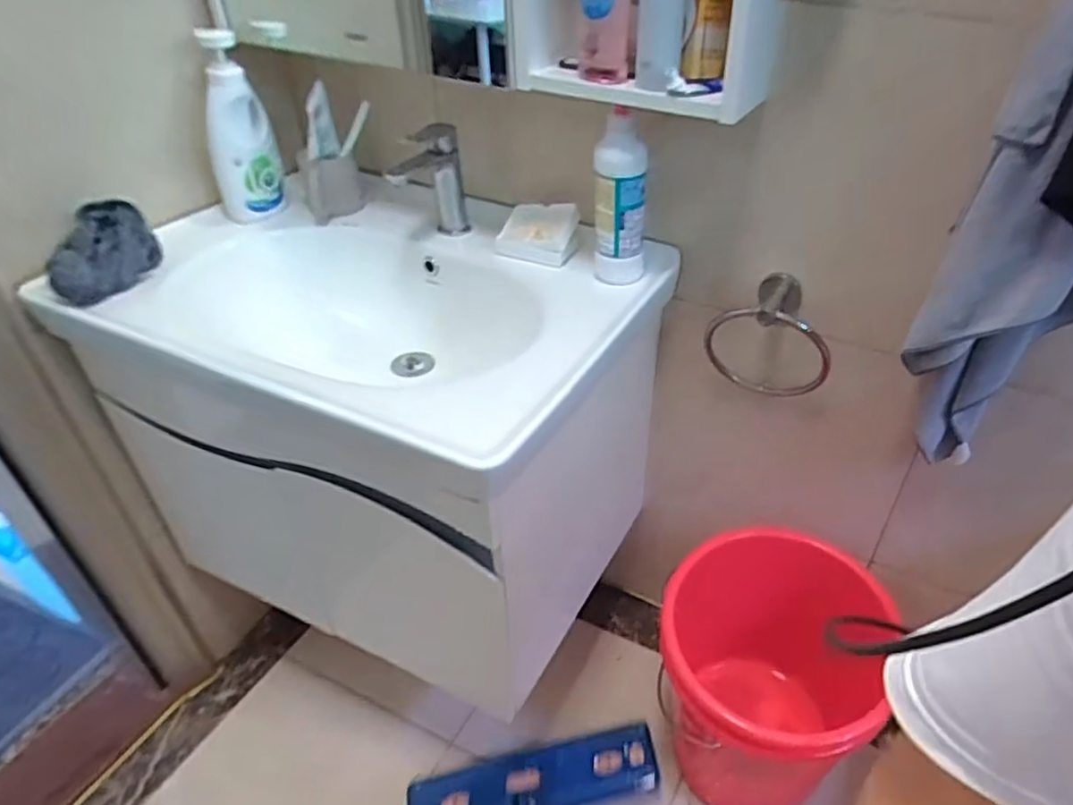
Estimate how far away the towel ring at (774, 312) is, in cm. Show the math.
Edges: (763, 278), (813, 391)
True size ≈ 18.2 cm
Apparent size = √((813 - 763)² + (391 - 278)²) = 124 px
Focal length ≈ 680 px
Distance = focal length × true size / apparent size = 680 × 18.2 / 124 = 99.8 cm
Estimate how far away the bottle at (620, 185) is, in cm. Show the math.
Edges: (620, 107), (620, 285)
True size ≈ 24.1 cm
Apparent size = 285 - 107 = 178 px
Distance = focal length × true size / apparent size = 680 × 24.1 / 178 = 92.1 cm
